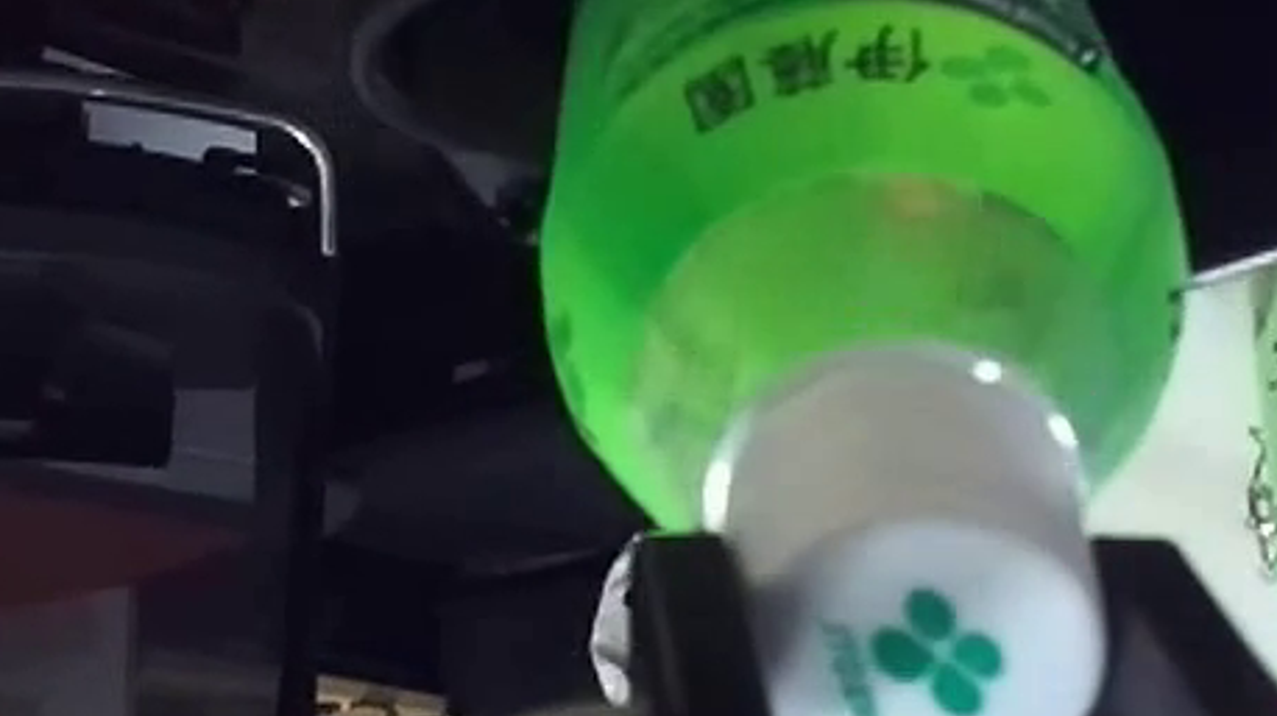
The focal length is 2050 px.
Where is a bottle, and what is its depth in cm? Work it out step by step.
Pixel: (857, 204)
Edges: (584, 432), (1163, 156)
Size in the image = √((1163 − 584)² + (432 − 156)²) = 641 px
Real size ≈ 6.0 cm
Depth = focal length × real size / size in the image = 2050 × 6.0 / 641 = 19.2 cm
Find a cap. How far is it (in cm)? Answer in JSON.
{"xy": [896, 491], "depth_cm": 15.5}
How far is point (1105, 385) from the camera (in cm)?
18.4
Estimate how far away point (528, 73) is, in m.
0.317
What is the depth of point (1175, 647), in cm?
14.9
